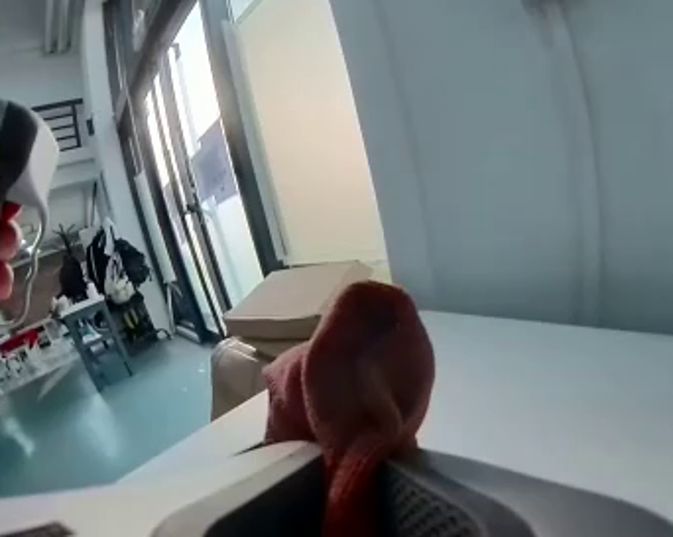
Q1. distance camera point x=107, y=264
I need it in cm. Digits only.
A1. 261.7

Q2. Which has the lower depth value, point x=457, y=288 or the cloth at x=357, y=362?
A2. cloth at x=357, y=362

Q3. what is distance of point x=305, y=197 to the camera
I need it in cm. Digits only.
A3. 118.4

